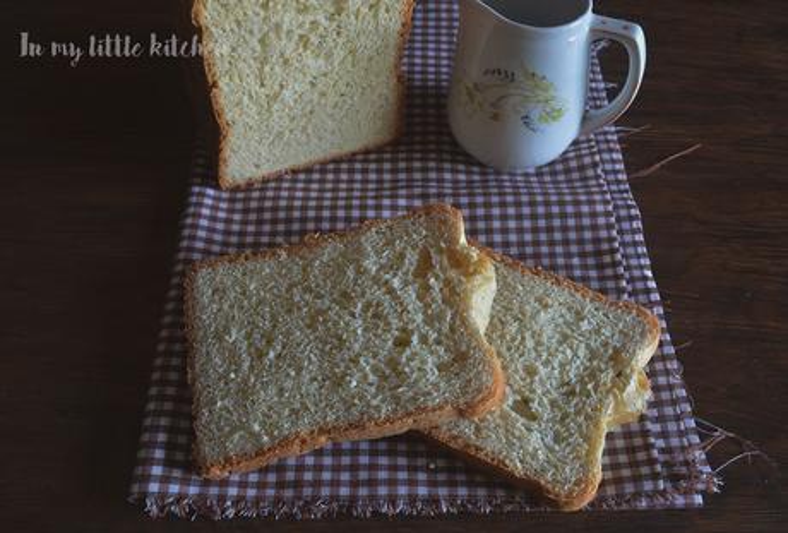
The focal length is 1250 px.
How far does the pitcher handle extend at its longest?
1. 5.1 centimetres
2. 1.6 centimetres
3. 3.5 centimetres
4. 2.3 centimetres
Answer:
1.
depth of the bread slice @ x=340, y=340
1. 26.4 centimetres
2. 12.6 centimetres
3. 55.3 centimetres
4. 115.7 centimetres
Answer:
3.
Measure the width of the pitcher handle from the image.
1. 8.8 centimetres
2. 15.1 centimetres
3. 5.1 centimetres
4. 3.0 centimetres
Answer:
4.
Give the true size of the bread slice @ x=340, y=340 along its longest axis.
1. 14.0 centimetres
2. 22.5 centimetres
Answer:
1.
